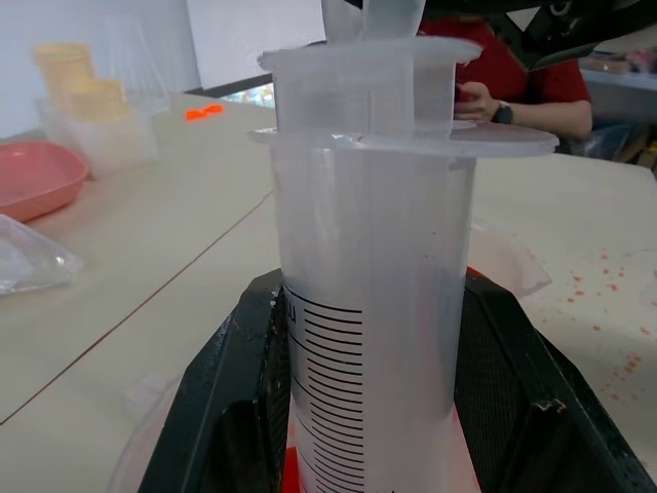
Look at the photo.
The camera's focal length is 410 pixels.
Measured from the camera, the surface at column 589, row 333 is 10.7 in away.
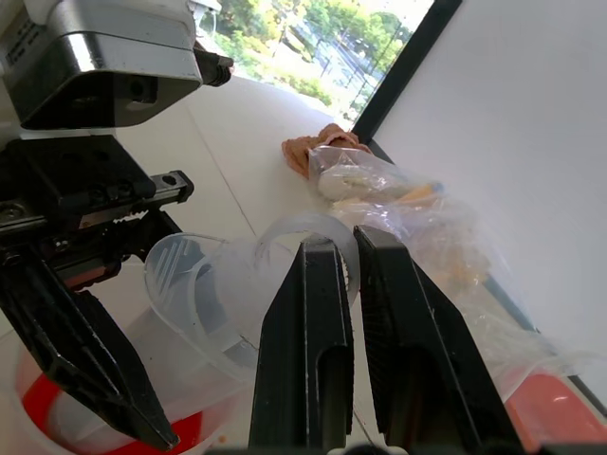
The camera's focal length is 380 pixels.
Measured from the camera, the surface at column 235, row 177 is 20.4 in away.
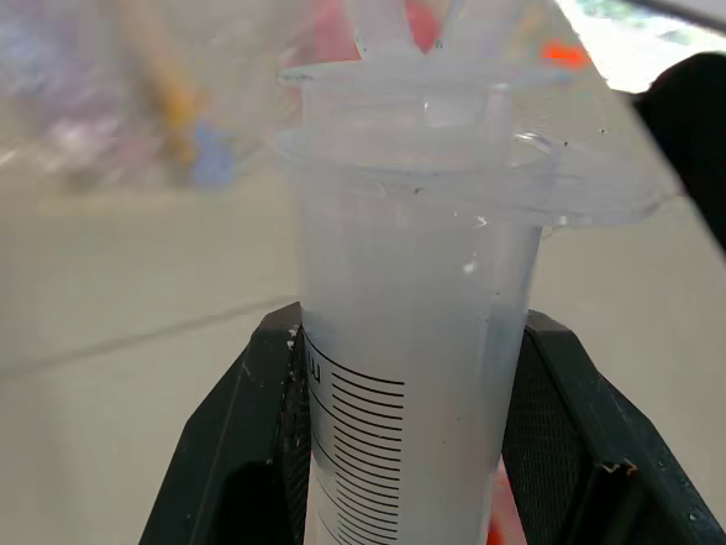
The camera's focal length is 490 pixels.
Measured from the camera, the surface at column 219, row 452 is 2.4 in away.
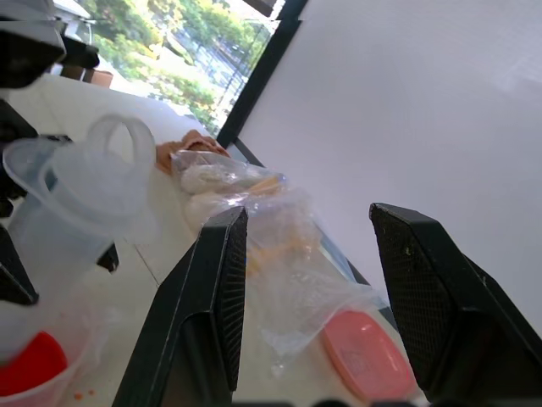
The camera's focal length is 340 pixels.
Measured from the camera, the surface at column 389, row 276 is 3.4 in away.
